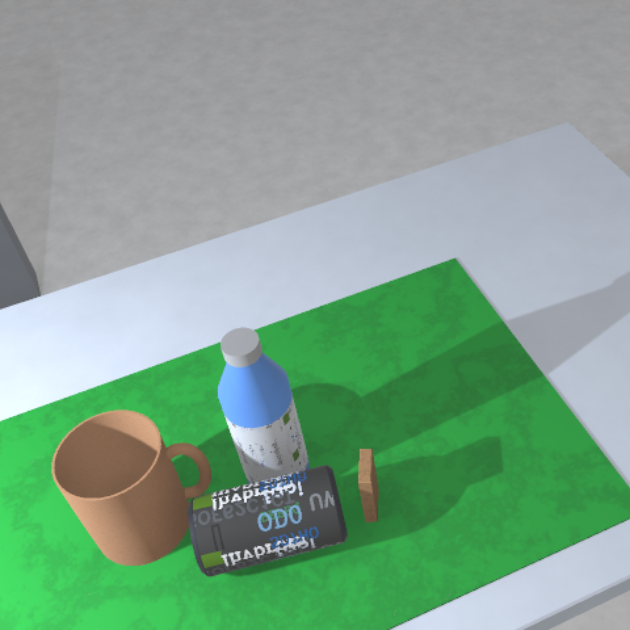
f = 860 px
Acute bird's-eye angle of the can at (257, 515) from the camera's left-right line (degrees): 10°
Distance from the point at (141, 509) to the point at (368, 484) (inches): 7.2 in
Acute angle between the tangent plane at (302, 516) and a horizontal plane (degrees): 39°
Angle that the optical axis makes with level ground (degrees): 45°
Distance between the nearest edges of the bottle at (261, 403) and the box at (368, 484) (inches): 2.2 in
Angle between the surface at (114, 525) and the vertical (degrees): 1°
